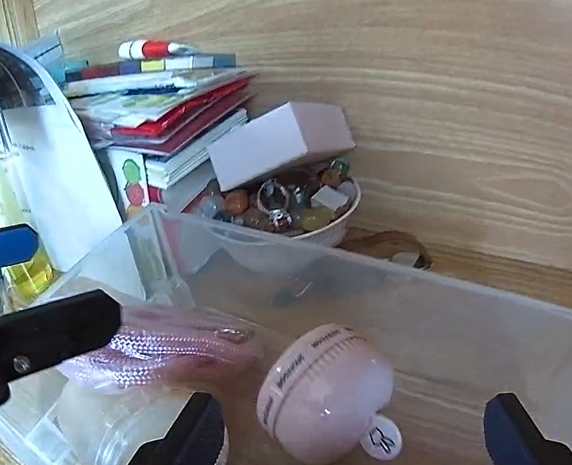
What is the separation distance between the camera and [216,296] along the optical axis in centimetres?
29.0

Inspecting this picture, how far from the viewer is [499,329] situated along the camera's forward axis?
0.569 feet

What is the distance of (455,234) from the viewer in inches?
12.11

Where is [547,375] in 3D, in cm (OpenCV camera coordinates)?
(12.4, 6.6, 17.0)

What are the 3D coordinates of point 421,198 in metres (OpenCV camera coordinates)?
(0.099, -0.026, 0.307)

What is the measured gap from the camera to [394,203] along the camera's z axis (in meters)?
0.319

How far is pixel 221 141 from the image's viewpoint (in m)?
0.276

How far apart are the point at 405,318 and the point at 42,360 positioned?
0.162 m

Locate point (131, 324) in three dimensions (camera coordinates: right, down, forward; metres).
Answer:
(-0.067, 0.037, 0.173)

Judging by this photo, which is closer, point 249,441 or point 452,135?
point 249,441

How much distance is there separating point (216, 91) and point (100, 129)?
83 mm

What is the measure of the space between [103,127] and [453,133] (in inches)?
8.85

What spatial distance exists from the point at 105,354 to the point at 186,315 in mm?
57

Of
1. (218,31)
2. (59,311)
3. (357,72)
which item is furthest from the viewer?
(218,31)

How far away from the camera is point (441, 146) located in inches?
11.05

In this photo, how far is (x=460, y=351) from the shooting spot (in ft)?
0.642

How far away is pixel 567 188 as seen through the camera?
0.247 metres

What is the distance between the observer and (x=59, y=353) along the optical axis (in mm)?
109

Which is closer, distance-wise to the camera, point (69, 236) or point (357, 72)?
point (357, 72)

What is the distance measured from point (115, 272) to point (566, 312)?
0.785ft

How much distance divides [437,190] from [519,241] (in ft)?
0.236

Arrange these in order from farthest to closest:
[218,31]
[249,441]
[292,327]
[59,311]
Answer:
[218,31]
[292,327]
[249,441]
[59,311]

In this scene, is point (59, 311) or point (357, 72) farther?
point (357, 72)
